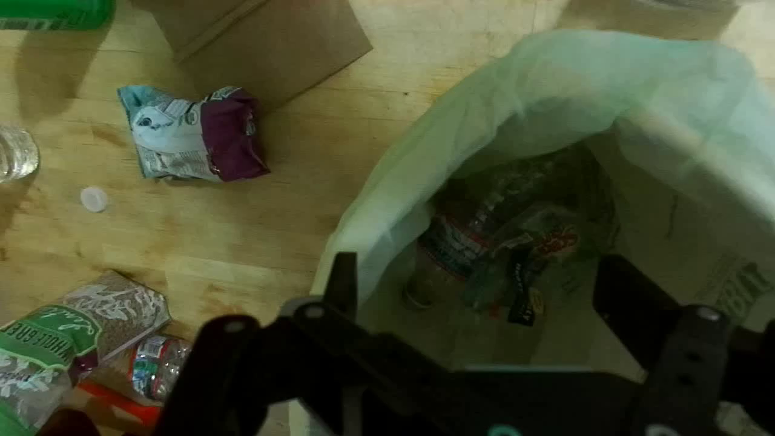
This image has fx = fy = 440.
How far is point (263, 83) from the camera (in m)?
0.384
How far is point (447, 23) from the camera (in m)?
0.332
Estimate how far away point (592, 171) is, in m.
0.292
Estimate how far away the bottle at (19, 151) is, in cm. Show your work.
Physical size ≈ 5.2 cm
Edge pixels: (19, 128), (19, 178)
Size in the image = 178 − 128 = 50 px
Distance = focal length × physical size / size in the image = 440 × 5.2 / 50 = 45.8 cm
